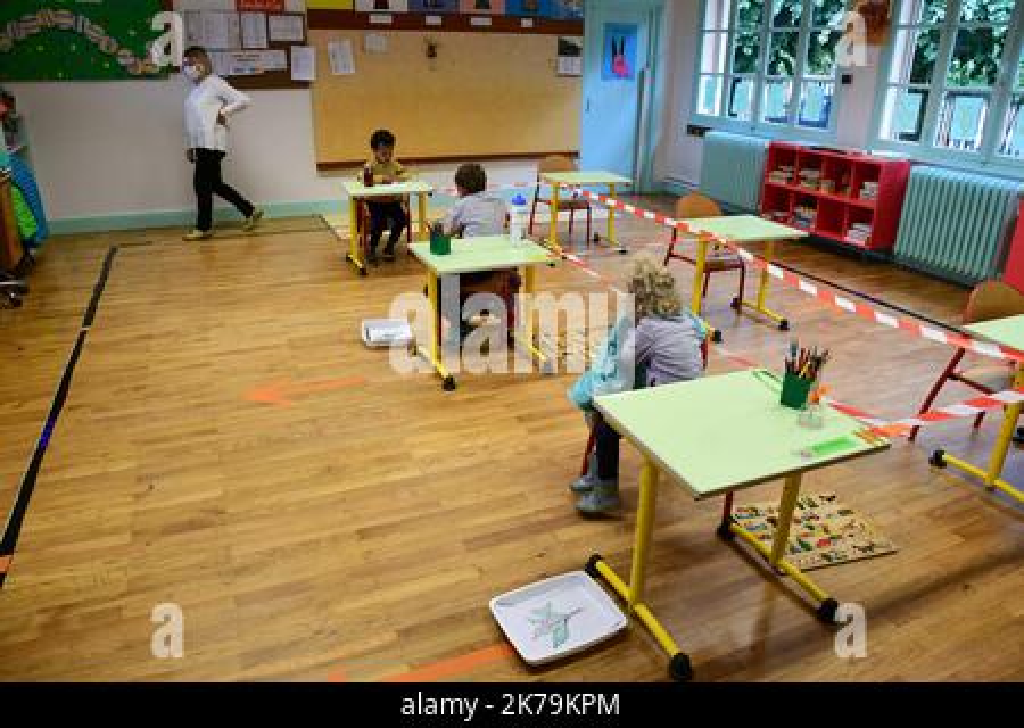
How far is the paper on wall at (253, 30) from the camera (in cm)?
718.4
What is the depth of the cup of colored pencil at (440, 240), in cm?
415.6
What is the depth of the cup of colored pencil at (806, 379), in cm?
234.2
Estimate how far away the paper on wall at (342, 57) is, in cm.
756.2
